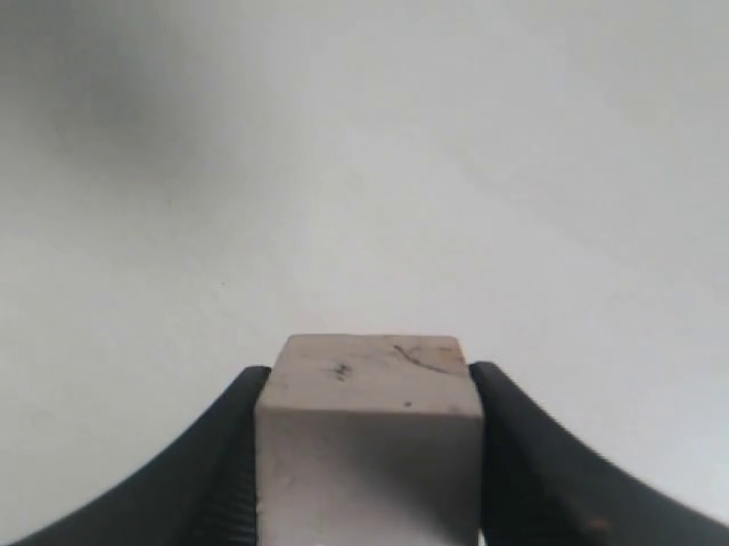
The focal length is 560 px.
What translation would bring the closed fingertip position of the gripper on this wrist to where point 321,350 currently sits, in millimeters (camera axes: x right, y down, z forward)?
(-11, -11, 7)

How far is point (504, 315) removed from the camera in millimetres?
201

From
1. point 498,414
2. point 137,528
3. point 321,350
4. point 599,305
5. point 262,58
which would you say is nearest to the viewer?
point 137,528

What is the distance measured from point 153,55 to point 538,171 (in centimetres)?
13.1

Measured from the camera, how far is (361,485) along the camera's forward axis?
0.343 ft

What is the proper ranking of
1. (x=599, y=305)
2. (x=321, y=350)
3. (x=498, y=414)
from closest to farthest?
(x=498, y=414)
(x=321, y=350)
(x=599, y=305)

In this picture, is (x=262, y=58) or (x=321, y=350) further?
(x=262, y=58)

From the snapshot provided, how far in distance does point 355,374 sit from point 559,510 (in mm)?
54

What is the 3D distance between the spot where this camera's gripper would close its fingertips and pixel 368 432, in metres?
0.017

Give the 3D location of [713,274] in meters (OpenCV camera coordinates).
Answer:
(0.124, 0.008, 0.200)

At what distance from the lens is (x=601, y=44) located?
7.18 inches

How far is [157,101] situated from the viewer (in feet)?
0.596

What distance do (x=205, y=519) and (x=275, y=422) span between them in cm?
3.1

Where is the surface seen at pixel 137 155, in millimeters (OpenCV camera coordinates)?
(-74, -32, 185)

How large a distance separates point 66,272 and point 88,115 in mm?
53

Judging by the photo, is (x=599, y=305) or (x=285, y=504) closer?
(x=285, y=504)

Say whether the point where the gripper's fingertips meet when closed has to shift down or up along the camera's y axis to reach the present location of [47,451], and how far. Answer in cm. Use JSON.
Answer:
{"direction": "down", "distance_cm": 3.8}

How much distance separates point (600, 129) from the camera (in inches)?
7.42

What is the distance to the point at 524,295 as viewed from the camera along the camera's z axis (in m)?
0.199

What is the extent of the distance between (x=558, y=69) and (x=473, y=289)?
7.8 cm

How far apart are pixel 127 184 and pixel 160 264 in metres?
0.029

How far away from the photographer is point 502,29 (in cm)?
18.0

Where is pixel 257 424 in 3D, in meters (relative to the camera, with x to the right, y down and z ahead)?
(-0.018, 0.030, 0.098)

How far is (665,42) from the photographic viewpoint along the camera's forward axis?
18.3 cm

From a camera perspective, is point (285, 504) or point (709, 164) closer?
point (285, 504)

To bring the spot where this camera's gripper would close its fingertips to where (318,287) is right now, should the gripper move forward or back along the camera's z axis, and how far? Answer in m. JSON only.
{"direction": "forward", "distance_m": 0.076}

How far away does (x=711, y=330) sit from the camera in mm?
204
